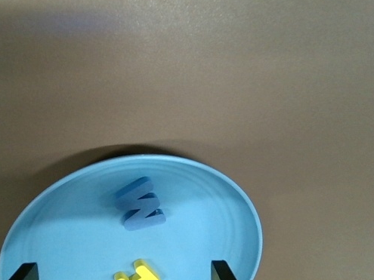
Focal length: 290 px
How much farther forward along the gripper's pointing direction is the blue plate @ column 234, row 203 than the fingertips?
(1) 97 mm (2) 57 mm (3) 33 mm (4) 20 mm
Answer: 2
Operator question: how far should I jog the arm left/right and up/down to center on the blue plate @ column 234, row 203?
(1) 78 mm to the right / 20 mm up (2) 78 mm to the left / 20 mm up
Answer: 1
